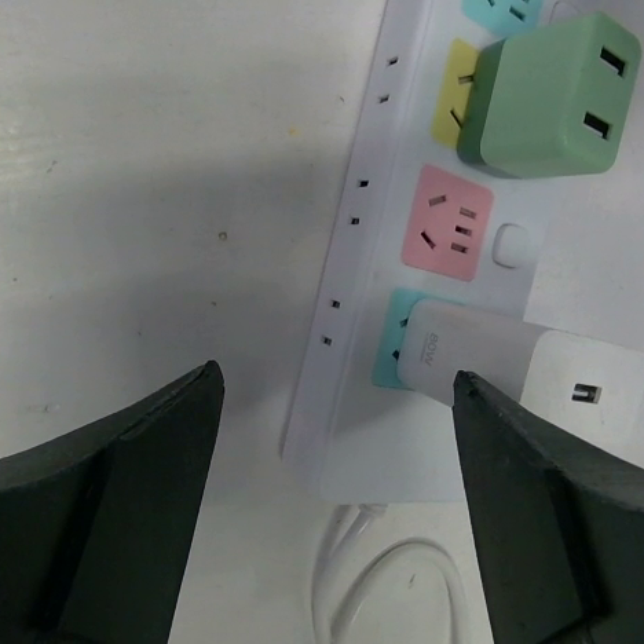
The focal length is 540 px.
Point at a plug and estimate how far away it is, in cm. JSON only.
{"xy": [584, 383], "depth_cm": 14.9}
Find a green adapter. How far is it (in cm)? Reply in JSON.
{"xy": [553, 87], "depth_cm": 15.0}
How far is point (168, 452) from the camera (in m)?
0.109
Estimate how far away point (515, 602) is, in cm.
9.3
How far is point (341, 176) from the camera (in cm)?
19.4
